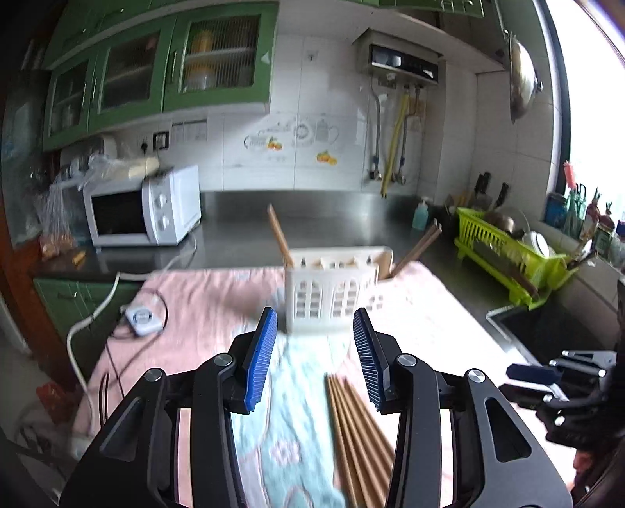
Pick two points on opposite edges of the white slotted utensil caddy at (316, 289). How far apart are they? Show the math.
True size ≈ 14.9 cm
Endpoints: (285, 291), (374, 288)
Apparent size = √((374 - 285)² + (291 - 288)²) = 89 px
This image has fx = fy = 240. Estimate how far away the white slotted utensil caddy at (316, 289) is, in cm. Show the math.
Depth = focal length · true size / apparent size = 240 · 14.9 / 89 = 40.2 cm
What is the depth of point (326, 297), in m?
0.389
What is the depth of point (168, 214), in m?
0.685
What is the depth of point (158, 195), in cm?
64.9
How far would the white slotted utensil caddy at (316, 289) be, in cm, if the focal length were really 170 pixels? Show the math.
Depth = focal length · true size / apparent size = 170 · 14.9 / 89 = 28.5 cm
